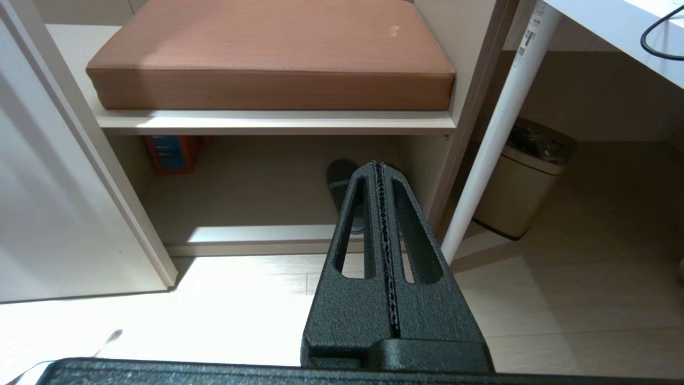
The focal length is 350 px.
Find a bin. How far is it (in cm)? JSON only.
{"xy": [537, 151], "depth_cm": 83.4}
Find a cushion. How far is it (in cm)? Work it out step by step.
Pixel: (203, 54)
Endpoints: (97, 53), (444, 55)
Apparent size = sqrt((444 - 97)**2 + (55 - 53)**2) = 347 px
Physical size ~ 66.7 cm
Distance = focal length * physical size / apparent size = 350 * 66.7 / 347 = 67.3 cm
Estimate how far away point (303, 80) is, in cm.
64.8
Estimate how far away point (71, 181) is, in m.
0.592
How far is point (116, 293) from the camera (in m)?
0.846
